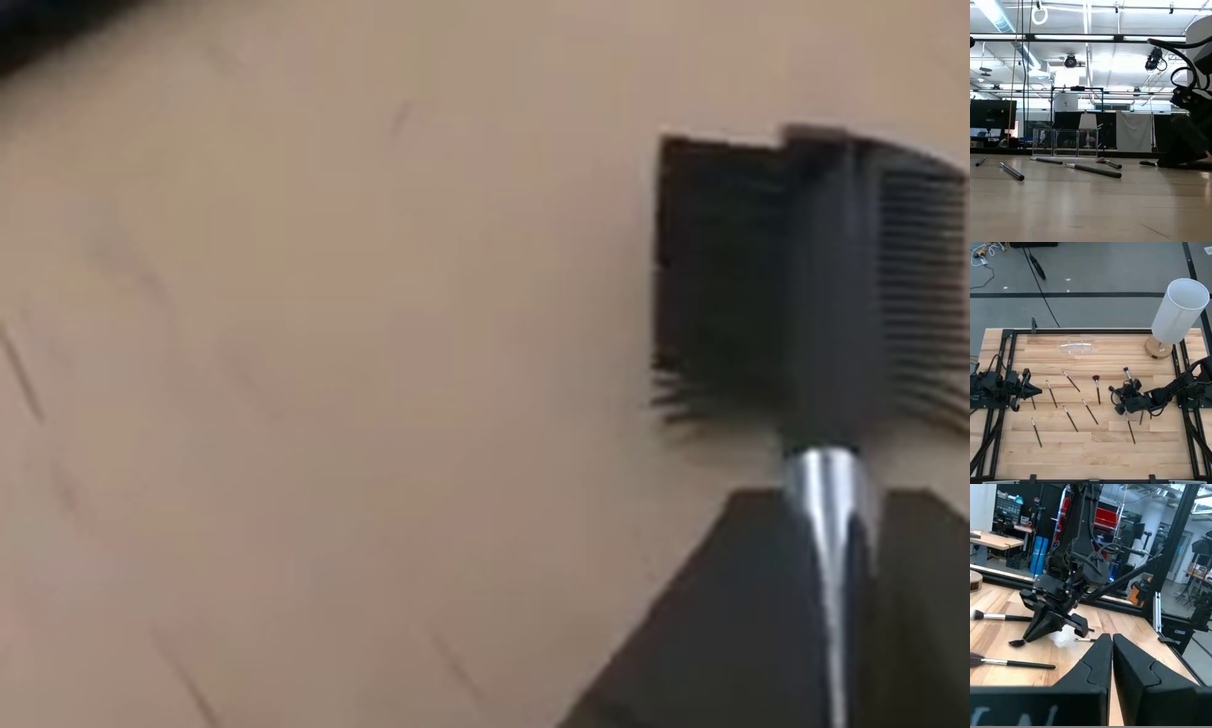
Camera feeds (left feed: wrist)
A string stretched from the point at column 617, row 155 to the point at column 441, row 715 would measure 3.6 cm.
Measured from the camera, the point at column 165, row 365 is 9.3 cm away.
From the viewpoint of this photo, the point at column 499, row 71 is 10.5 cm away.
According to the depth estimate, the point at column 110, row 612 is 8.6 cm from the camera.
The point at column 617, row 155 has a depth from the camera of 9.9 cm.
